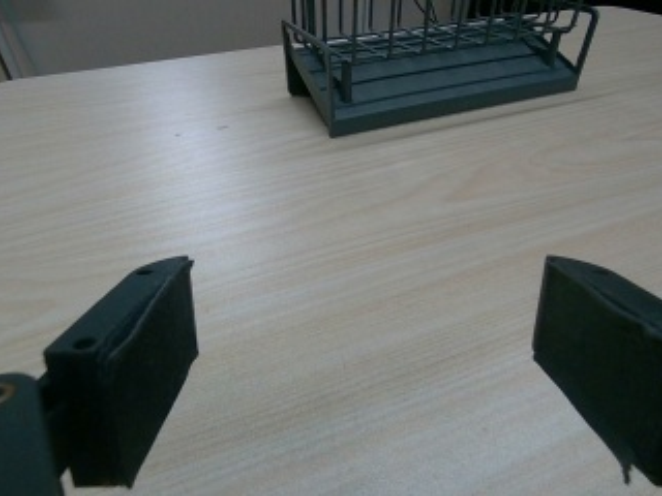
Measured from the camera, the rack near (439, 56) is 15 in away.
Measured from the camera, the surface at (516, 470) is 5 in away.
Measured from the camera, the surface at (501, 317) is 7 in away.
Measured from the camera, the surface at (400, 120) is 13 in away.
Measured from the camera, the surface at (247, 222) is 10 in away.
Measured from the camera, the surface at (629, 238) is 9 in away.
